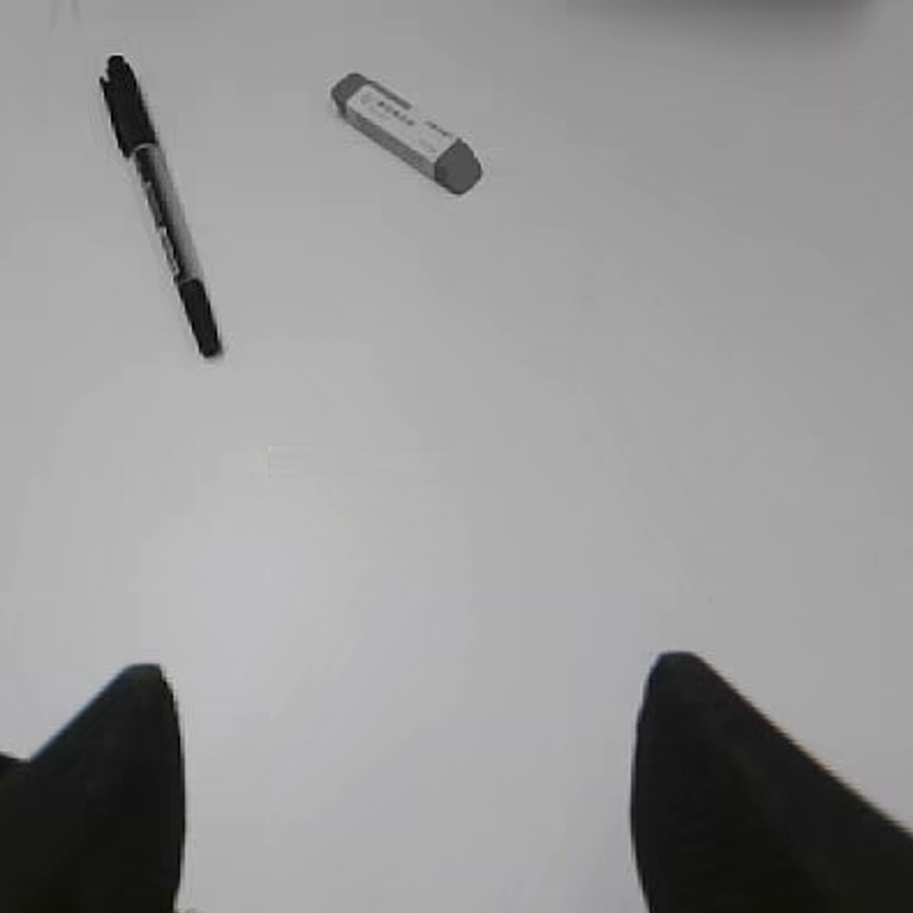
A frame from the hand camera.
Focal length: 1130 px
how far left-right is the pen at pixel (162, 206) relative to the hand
8.4 cm to the left, roughly.
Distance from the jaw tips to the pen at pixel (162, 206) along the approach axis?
The pen at pixel (162, 206) is 32.2 cm ahead.
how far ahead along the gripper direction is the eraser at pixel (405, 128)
34.4 cm or so.
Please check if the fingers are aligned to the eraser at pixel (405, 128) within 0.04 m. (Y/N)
Y
